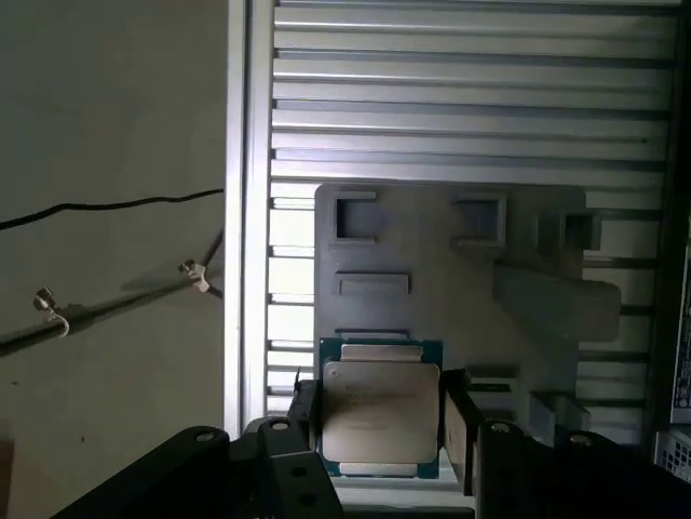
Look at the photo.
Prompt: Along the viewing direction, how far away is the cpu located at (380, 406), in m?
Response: 0.155 m

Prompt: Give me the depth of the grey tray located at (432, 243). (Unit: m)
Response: 0.344 m

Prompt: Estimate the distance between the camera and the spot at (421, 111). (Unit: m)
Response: 0.342 m

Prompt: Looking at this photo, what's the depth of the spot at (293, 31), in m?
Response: 0.339 m

